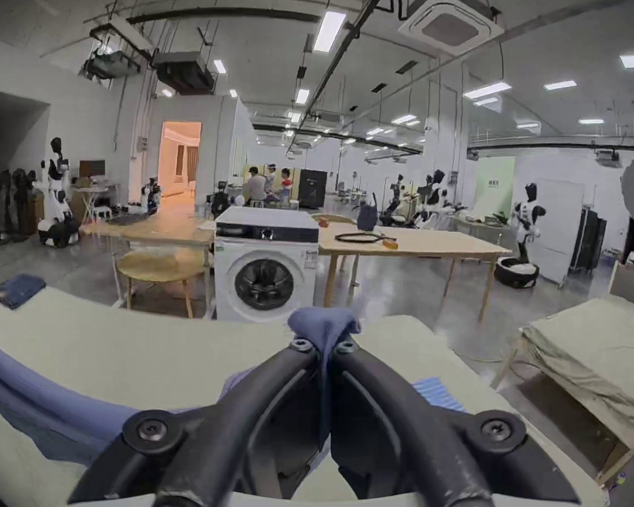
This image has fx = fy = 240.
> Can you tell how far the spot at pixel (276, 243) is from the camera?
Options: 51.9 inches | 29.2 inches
51.9 inches
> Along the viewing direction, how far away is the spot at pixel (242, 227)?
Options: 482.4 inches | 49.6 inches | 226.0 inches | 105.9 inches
49.6 inches
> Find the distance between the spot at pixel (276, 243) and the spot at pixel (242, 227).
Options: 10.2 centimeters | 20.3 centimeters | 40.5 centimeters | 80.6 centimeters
20.3 centimeters
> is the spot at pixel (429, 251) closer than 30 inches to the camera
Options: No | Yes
No
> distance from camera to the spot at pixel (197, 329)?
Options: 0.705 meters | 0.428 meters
0.705 meters
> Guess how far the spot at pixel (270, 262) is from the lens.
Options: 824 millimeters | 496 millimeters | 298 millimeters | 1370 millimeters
1370 millimeters
